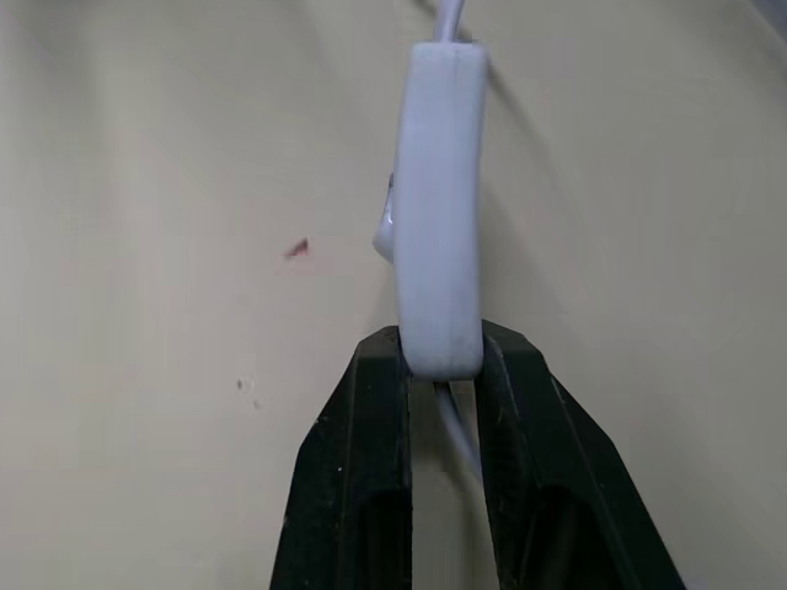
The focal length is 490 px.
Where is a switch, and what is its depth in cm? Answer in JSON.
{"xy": [439, 209], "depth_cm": 8.0}
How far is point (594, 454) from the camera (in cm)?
6.4
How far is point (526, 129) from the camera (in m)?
0.142
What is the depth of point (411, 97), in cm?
8.3
